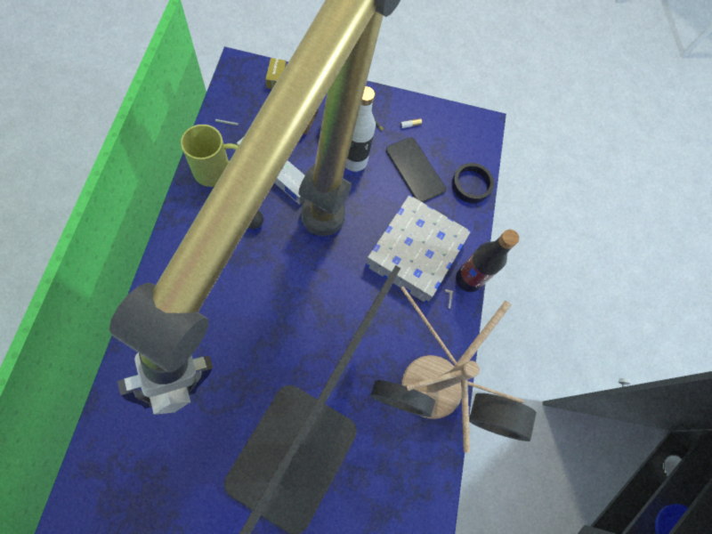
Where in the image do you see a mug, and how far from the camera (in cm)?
(204, 147), 107.1 cm

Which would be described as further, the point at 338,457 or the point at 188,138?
the point at 188,138

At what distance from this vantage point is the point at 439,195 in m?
1.127

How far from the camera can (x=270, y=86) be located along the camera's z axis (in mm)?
1175

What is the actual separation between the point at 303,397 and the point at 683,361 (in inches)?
56.61

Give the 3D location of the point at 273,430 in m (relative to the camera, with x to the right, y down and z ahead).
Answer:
(-0.153, 0.303, 0.917)

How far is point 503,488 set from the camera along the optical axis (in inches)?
59.19

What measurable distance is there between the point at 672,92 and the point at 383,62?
123.9cm

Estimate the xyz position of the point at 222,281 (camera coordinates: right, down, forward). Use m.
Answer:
(-0.272, 0.030, 1.013)

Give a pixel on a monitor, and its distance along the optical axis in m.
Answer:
(279, 437), 0.914 m

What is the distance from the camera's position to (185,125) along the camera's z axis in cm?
131.4

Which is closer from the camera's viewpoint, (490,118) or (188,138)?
(188,138)

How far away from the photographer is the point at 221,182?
1.809 ft

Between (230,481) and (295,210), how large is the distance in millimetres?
551

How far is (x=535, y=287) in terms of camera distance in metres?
1.735

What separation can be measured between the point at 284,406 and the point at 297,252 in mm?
316

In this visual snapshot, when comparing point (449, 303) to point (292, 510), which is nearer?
point (292, 510)

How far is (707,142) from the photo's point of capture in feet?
6.644

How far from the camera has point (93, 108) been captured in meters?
1.805

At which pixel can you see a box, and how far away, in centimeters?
(417, 248), 102.3 centimeters
